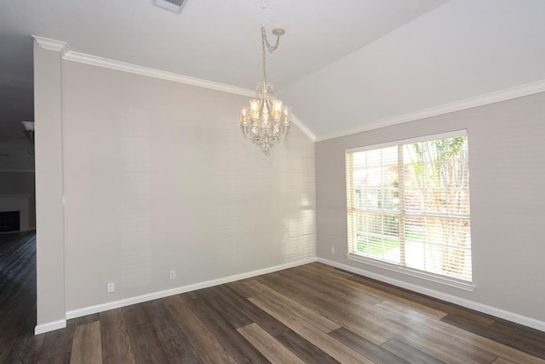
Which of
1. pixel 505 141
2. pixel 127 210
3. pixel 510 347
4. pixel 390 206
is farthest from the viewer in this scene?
pixel 390 206

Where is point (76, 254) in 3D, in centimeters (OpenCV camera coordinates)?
(-234, 86, 315)

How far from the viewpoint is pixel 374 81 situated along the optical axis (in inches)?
137

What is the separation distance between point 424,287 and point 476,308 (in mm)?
617

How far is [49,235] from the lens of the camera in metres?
2.88

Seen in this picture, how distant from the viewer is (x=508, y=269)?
285 cm

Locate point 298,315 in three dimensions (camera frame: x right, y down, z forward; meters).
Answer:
(0.31, 1.57, 3.09)

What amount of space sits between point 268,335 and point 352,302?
131 centimetres

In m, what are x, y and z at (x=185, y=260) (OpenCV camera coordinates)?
(-1.27, 1.15, 3.84)

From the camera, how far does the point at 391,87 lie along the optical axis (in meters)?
3.46

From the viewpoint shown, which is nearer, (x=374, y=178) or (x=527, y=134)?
(x=527, y=134)

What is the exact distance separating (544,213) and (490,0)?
2.10 m

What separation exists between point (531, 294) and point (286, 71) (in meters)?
3.87

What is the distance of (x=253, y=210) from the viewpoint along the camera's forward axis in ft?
14.8

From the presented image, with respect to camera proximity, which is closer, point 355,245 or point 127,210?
point 127,210

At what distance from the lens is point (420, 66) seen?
3.03 m

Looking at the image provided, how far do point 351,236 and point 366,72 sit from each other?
2.72m

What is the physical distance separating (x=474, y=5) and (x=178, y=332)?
4206mm

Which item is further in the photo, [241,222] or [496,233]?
[241,222]

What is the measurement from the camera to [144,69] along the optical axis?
3.58m

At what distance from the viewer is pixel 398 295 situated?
357 centimetres

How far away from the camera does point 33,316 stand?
3.17 meters

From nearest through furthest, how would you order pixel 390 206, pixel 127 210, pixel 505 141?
1. pixel 505 141
2. pixel 127 210
3. pixel 390 206
